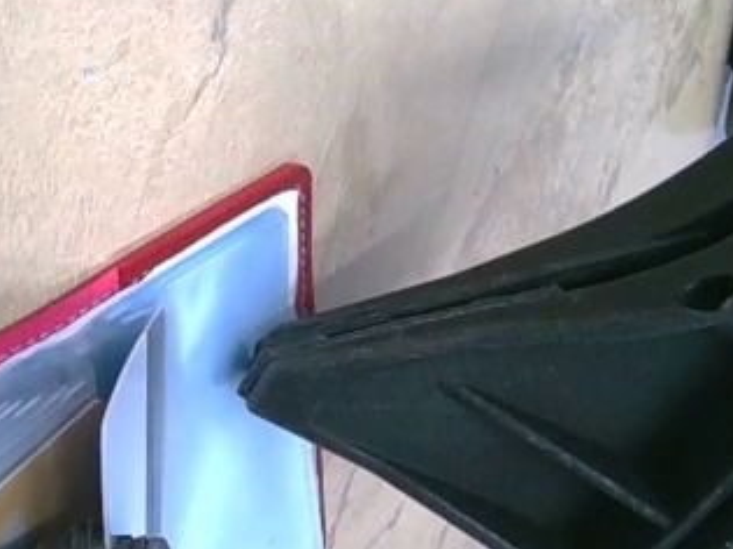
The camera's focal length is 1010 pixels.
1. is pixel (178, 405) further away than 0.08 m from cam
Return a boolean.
True
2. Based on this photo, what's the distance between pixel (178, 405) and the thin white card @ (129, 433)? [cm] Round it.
2 cm
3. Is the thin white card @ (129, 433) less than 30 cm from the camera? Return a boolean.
True
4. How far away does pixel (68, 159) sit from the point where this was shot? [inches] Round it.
6 in
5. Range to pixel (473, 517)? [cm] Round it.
20 cm
